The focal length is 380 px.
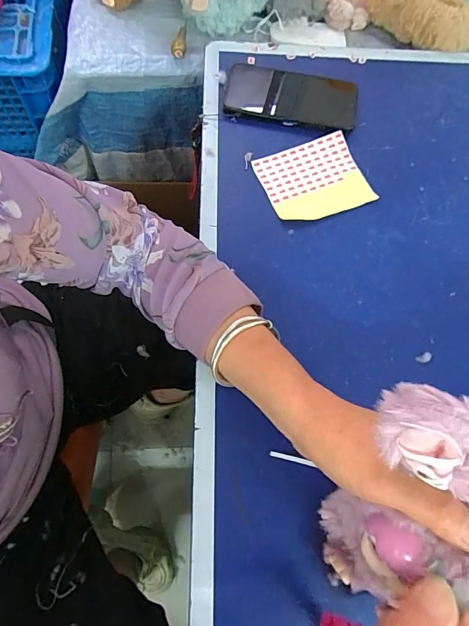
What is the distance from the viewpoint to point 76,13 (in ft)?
1.64

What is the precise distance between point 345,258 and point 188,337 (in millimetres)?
200

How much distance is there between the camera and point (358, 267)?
43.1cm

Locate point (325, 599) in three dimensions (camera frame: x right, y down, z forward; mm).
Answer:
(72, 231, 334)

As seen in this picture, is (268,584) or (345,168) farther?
(345,168)

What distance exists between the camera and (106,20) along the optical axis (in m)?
0.51

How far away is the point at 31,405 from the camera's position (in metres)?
0.41

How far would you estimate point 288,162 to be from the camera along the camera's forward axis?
0.46 m

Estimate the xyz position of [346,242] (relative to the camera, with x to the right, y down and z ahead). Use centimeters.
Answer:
(12.3, -8.0, 43.7)

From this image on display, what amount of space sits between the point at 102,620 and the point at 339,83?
0.66 meters

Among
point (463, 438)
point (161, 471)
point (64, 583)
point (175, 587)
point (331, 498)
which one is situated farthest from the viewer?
point (161, 471)

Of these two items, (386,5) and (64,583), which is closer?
(64,583)

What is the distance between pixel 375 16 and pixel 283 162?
0.31 m

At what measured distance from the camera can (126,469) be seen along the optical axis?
83.2cm

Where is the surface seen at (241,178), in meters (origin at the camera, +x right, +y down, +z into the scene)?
(0.007, -0.161, 0.451)

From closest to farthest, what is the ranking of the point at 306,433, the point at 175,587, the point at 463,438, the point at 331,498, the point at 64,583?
the point at 463,438
the point at 306,433
the point at 331,498
the point at 64,583
the point at 175,587

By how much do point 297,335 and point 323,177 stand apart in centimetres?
20.1

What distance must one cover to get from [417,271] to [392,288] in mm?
38

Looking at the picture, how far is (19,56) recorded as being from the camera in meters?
0.47

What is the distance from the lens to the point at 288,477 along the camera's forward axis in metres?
0.36

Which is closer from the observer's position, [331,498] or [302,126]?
[331,498]

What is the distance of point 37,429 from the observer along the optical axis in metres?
0.41

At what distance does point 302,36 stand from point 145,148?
0.29 meters
